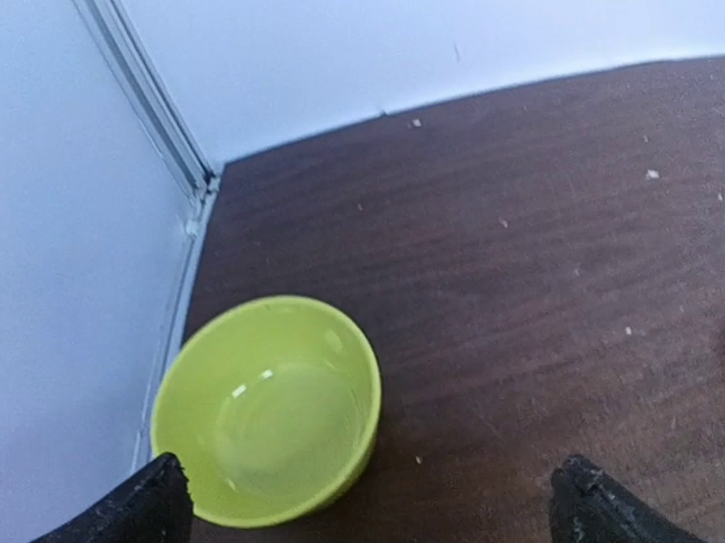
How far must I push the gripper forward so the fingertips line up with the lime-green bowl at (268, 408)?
4.1 inches
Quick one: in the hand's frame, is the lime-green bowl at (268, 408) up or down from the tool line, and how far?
down by 3.0 inches
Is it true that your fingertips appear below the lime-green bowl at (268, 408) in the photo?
yes
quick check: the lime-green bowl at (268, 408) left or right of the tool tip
left
